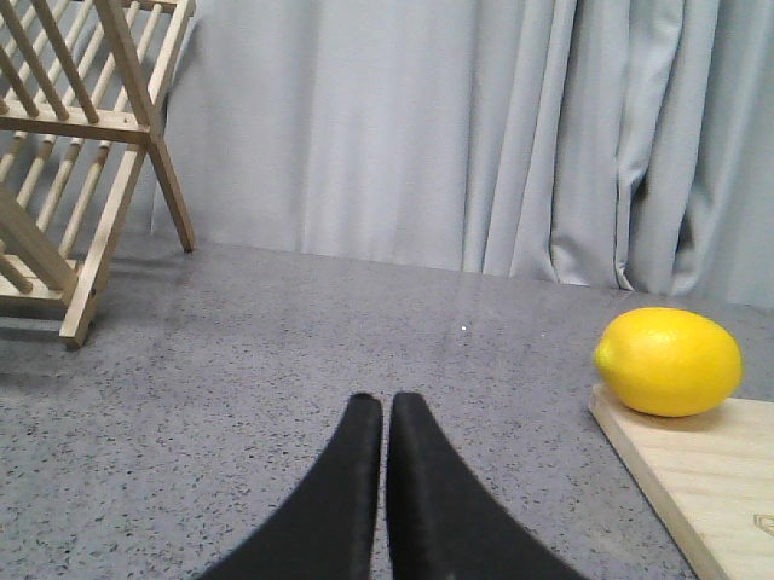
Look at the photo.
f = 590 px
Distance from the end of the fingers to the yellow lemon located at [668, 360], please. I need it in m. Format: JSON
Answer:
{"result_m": 0.266}
